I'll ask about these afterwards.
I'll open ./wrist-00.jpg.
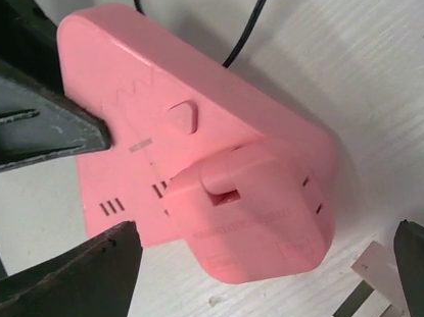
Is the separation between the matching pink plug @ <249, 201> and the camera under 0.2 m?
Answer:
Yes
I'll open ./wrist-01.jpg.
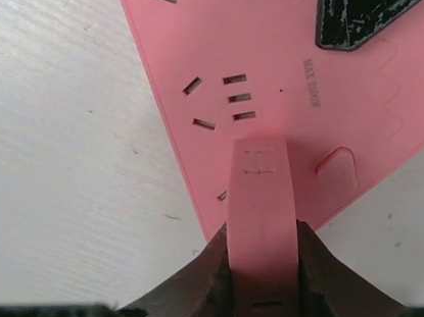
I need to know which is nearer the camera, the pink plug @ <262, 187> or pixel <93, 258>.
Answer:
pink plug @ <262, 187>
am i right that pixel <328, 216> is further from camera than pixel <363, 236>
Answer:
No
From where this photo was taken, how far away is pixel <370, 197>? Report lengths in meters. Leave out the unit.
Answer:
0.199
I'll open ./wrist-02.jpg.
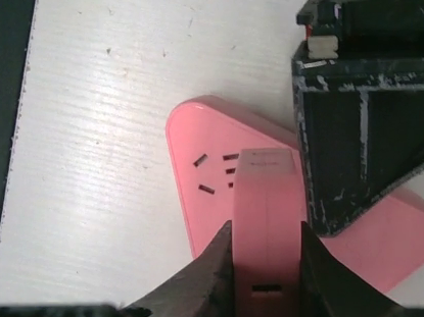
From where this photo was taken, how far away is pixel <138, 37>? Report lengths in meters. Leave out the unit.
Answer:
0.239
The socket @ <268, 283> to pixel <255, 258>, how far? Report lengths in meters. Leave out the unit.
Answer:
0.007
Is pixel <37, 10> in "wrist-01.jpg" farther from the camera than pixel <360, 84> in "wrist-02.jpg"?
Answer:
Yes
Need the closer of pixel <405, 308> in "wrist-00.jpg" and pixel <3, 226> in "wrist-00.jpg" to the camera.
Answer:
pixel <405, 308> in "wrist-00.jpg"
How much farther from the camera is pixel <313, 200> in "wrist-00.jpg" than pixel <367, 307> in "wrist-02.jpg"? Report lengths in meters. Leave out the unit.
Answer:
0.091
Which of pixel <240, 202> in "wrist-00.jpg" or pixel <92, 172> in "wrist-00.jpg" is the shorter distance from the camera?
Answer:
pixel <240, 202> in "wrist-00.jpg"
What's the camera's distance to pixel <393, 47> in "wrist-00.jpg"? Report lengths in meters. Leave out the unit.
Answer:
0.182
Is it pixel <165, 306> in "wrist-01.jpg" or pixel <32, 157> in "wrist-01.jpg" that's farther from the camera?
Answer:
pixel <32, 157> in "wrist-01.jpg"
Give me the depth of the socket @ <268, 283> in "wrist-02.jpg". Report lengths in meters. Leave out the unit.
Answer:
0.111
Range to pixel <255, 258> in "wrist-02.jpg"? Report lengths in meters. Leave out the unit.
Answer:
0.111
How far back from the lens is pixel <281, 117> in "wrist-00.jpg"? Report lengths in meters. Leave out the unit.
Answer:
0.182
